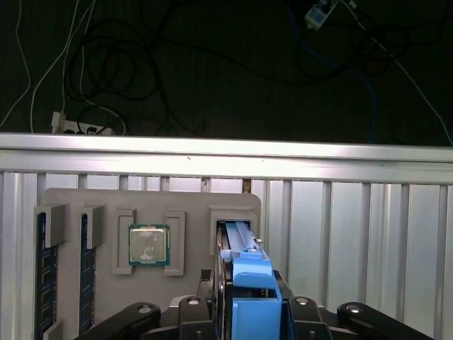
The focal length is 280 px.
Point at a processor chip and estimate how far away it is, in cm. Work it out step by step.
Pixel: (148, 239)
Endpoints: (148, 224), (148, 265)
Size in the image = 265 - 224 = 41 px
Actual size ≈ 3.7 cm
Distance = focal length · actual size / size in the image = 280 · 3.7 / 41 = 25.3 cm
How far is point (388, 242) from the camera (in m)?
0.28
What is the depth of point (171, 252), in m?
0.26
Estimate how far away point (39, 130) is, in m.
1.09
